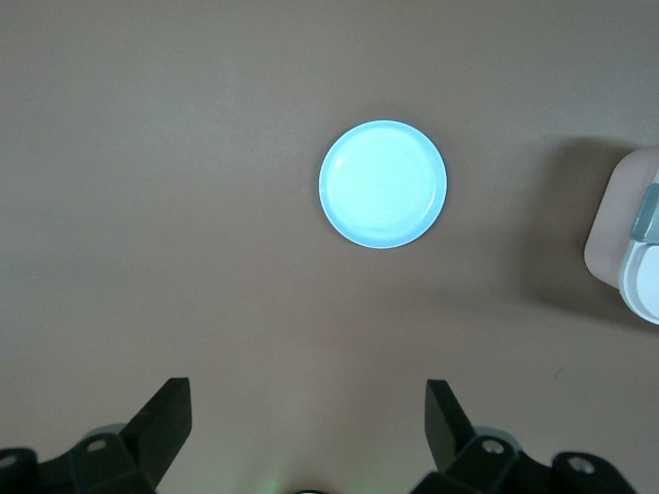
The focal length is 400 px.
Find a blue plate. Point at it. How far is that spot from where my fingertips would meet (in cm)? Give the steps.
Where the fingertips would meet: at (307, 402), depth: about 16.4 cm
Blue plate: at (383, 172), depth: about 59.6 cm
Forward = object depth - fingertip depth = 59.6 - 16.4 = 43.2 cm
Right of the fingertips: about 8.6 cm
Down from the fingertips: about -18.0 cm
Total distance = sqrt(forward^2 + right^2 + down^2) = sqrt(43.2^2 + 8.6^2 + (-18.0)^2) = 47.6 cm
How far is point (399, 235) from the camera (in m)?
0.606
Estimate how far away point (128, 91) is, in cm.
60.9
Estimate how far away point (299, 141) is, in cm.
60.3
